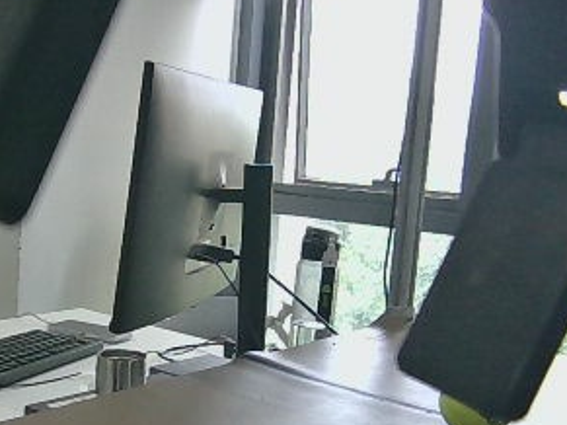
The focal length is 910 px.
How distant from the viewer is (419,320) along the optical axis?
0.715 feet

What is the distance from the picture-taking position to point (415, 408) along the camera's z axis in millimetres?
977

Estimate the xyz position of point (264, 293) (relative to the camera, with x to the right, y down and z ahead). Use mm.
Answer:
(-27, 114, 1287)

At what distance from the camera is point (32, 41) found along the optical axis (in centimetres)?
18.6

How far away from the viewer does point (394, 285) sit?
1.41 metres

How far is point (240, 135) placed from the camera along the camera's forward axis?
1394mm

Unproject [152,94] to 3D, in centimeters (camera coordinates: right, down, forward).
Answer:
(-14.8, -13.4, 103.0)

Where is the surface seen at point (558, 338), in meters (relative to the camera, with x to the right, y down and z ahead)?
(0.057, 0.027, 0.200)

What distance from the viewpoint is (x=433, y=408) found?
97.6 centimetres

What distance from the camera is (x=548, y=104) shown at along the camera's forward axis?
8.07 inches

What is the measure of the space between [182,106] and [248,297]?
0.30 metres

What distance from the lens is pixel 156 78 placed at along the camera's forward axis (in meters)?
1.03

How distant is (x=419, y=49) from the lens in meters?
1.37
